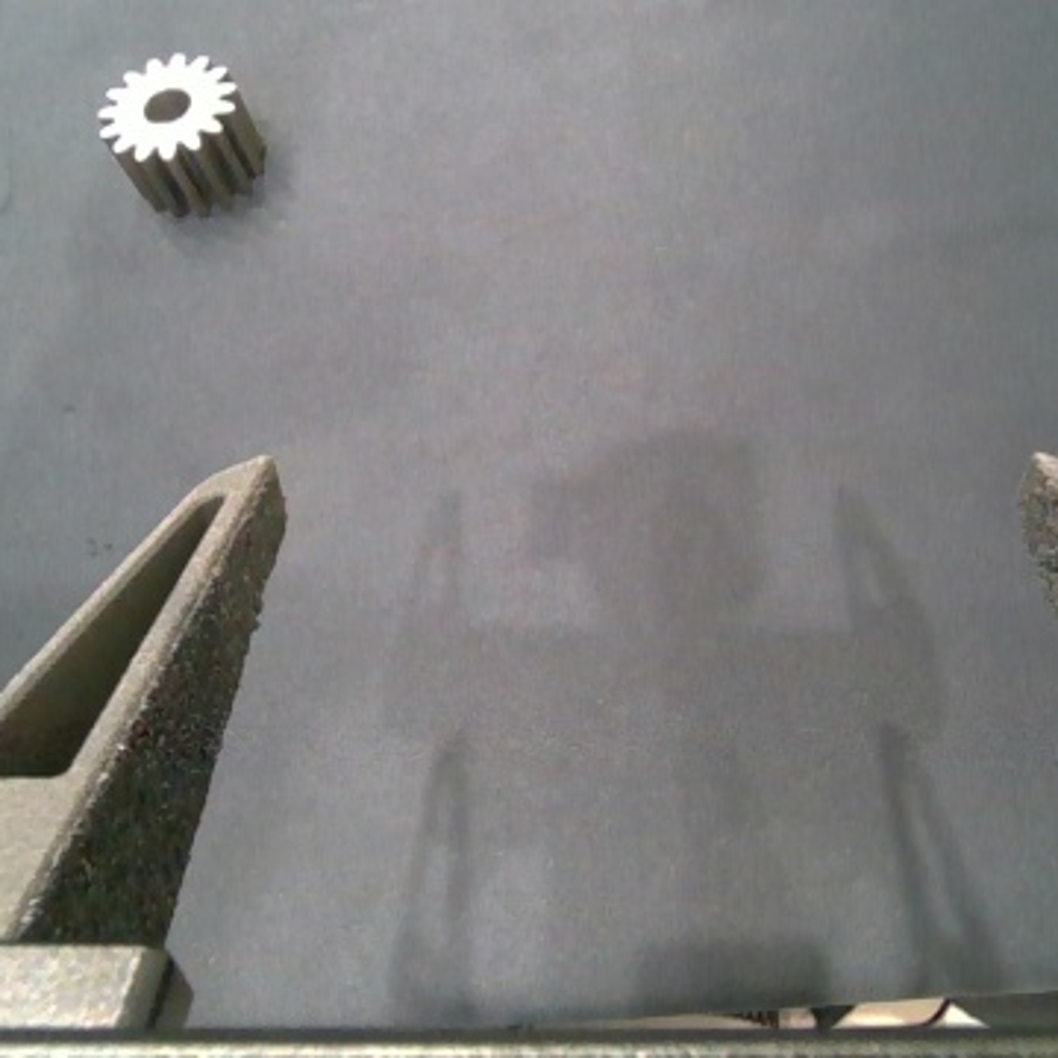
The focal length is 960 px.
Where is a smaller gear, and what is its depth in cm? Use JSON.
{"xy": [180, 133], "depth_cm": 27.9}
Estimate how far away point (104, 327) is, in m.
0.286
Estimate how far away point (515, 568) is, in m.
0.246
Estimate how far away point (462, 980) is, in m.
0.209
